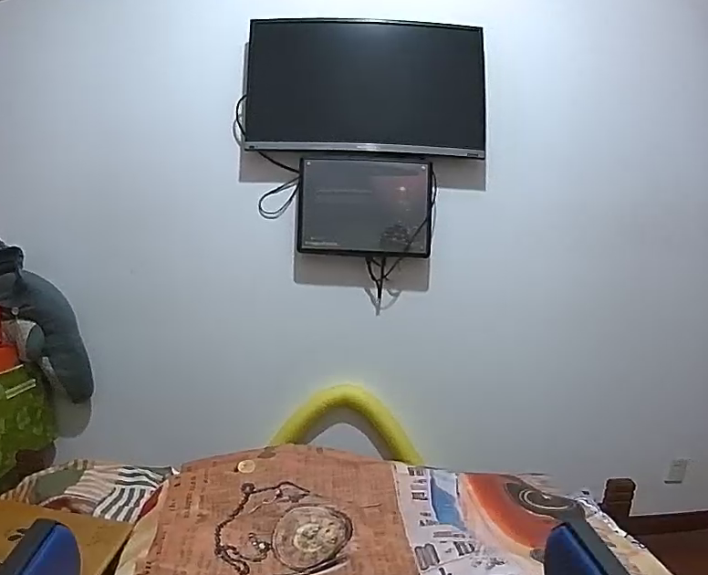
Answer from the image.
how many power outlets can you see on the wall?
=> there's one outlet on the wall.
How much is the distance from the yellow foam tube at <349, 400> to the spot at pixel <399, 342>?
=> 0.24 meters
Depth estimate for the yellow foam tube at <349, 400>, please.
=> 1.73 meters
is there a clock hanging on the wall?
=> no, there's no clock on the wall.
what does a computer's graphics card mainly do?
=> it renders the images that get shown on the screen.
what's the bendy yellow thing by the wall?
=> a foam tube
